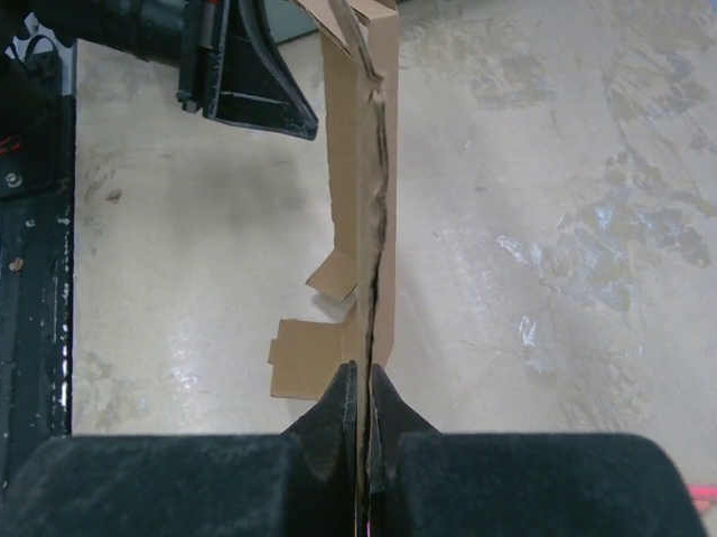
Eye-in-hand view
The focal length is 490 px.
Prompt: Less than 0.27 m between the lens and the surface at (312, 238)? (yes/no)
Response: No.

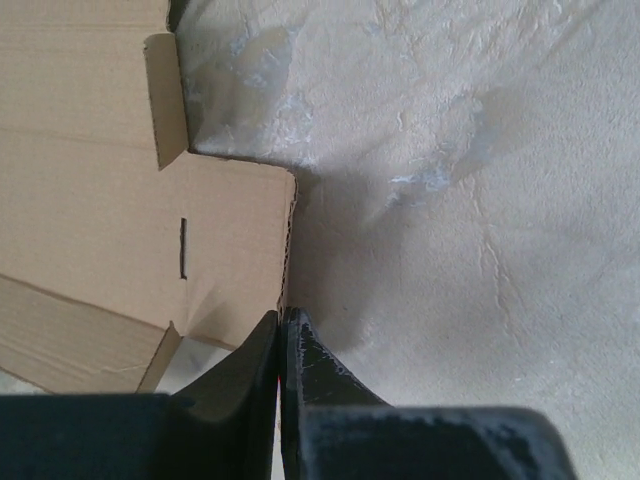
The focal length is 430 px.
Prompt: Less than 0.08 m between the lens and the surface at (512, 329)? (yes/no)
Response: No.

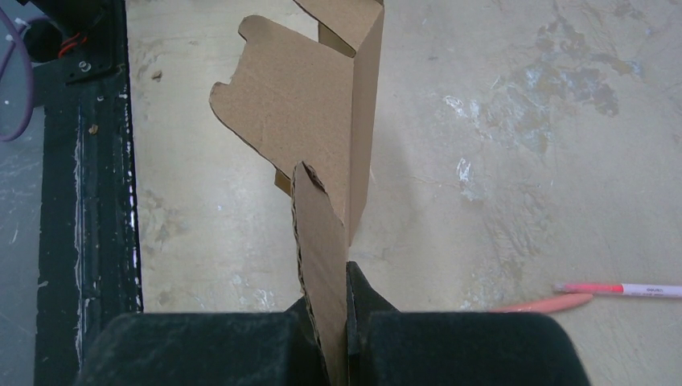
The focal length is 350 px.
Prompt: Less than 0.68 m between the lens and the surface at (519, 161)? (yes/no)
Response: Yes.

